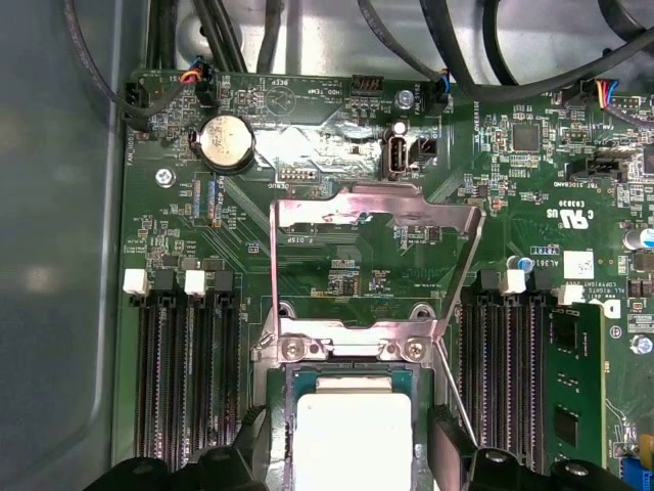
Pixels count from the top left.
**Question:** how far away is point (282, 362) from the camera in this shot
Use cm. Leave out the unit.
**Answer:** 15.4

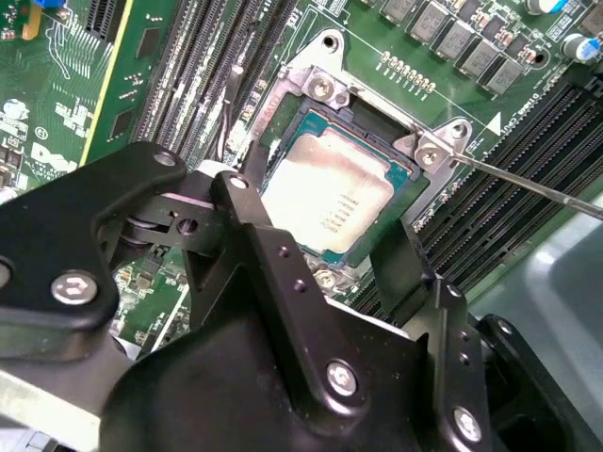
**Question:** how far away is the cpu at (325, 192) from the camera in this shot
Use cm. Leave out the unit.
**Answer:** 14.7

